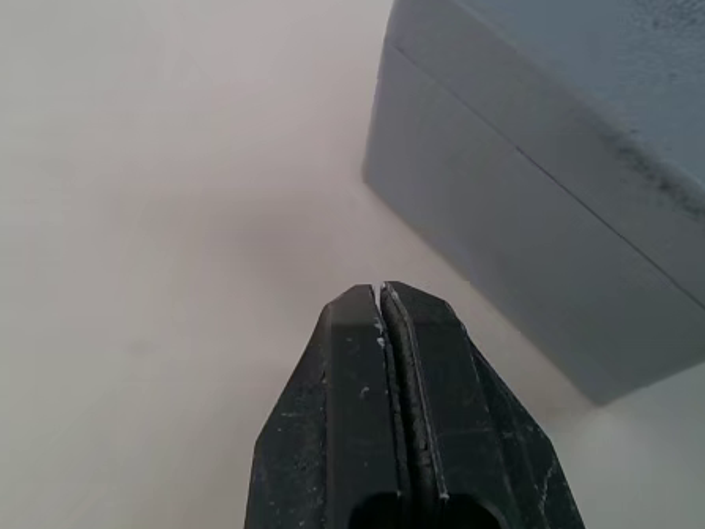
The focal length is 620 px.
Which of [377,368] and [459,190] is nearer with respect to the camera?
[377,368]

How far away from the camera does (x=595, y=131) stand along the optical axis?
8.6 centimetres

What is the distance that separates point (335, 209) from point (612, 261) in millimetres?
62

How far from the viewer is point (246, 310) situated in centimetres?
12.8

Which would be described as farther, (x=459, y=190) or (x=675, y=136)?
(x=459, y=190)

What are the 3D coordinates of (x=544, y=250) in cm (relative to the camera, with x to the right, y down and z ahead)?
(3.3, -0.3, 10.8)

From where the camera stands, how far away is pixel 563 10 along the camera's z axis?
91 mm

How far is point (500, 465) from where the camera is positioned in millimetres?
60

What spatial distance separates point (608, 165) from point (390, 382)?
0.149 feet

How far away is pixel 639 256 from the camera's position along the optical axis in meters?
0.094

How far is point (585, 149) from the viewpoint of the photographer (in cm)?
8.9

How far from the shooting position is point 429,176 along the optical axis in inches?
4.71

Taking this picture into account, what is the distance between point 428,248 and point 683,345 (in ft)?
0.181

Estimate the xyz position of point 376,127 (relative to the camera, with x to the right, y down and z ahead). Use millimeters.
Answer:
(5, -27, 123)

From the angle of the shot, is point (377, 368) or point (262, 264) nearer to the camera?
point (377, 368)

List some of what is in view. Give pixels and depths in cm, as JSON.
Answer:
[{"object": "lid", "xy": [633, 35], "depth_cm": 9.0}]

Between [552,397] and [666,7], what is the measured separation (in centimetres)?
7.4

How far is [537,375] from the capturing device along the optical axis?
130mm
